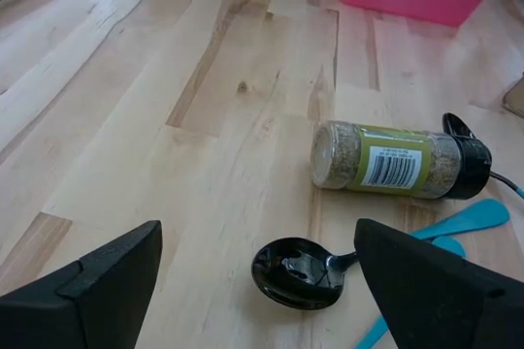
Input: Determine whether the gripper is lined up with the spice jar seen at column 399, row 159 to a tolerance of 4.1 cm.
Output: Nope
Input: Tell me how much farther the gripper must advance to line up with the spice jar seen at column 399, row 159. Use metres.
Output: Approx. 0.088 m
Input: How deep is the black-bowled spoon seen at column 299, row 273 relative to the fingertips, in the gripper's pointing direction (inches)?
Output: Approx. 1.4 in
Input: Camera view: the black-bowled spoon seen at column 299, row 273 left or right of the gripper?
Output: Right
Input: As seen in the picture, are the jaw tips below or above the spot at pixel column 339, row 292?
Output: Above
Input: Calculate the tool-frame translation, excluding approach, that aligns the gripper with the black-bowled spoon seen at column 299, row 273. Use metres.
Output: 0.024 m right, 0.043 m down
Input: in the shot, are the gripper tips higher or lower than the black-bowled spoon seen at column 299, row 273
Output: Higher
